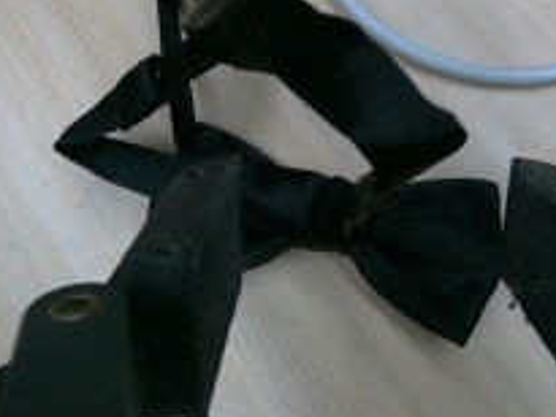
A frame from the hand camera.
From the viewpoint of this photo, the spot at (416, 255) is 6.5 in away.
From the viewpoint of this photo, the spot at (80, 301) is 2.8 in away.
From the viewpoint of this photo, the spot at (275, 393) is 6.8 in away.
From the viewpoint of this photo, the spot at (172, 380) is 3.1 in away.
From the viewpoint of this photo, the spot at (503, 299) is 6.7 in away.
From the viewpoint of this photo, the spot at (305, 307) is 6.9 in away.
